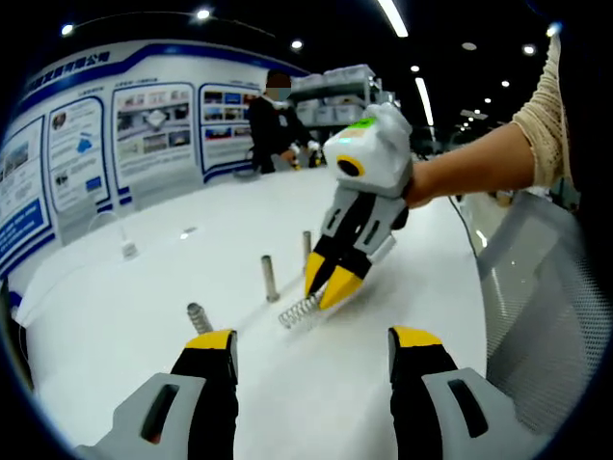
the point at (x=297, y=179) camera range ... 105.0 centimeters
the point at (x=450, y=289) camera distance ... 21.8 centimeters
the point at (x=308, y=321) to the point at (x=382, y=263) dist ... 15.2 centimeters
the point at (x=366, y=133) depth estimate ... 15.3 centimeters
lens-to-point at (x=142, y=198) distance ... 76.5 centimeters
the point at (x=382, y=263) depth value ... 29.3 centimeters
